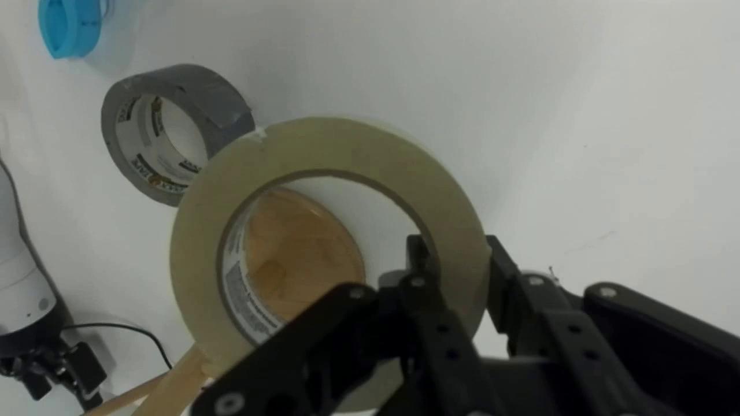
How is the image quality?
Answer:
It is somewhat soft and grainy, with dim, even lighting.
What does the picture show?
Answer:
A black gripper holds a beige roll of tape above a white surface, with a grey tape roll, a round wooden item, a blue object and part of another robot arm around it.
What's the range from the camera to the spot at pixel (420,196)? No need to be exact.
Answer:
14 centimeters
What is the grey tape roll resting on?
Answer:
A white surface
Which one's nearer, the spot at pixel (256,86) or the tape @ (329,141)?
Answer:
the tape @ (329,141)
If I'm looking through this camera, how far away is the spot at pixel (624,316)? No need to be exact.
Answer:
11 centimeters
